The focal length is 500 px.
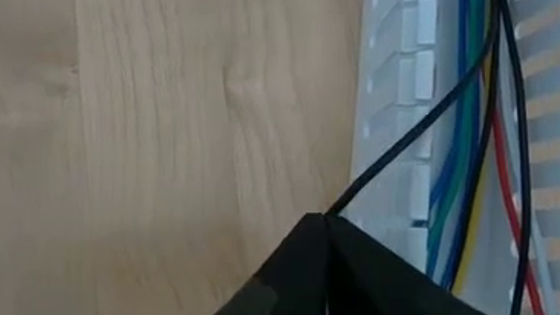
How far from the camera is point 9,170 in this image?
14.4cm

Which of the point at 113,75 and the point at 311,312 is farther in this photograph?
the point at 113,75

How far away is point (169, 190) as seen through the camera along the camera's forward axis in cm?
15.1

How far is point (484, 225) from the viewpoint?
0.159 metres

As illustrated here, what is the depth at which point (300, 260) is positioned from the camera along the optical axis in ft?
0.267

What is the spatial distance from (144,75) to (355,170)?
0.241 ft

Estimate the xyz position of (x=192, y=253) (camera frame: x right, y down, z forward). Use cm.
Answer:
(-2.6, 2.9, 14.9)

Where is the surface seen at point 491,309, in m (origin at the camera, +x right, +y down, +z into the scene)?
(0.067, 0.049, 0.157)

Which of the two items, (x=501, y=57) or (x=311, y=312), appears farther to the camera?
(x=501, y=57)

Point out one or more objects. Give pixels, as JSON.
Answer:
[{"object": "white duct", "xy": [406, 100]}, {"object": "cables", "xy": [476, 69]}]

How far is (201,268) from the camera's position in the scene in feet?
0.489

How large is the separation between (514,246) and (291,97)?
8.7 cm

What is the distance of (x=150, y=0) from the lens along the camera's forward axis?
0.521 ft

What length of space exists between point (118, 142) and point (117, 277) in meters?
0.040

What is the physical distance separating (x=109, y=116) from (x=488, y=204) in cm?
12.3

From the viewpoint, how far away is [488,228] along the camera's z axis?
15.9cm

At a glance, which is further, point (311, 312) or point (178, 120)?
point (178, 120)

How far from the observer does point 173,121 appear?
154 mm
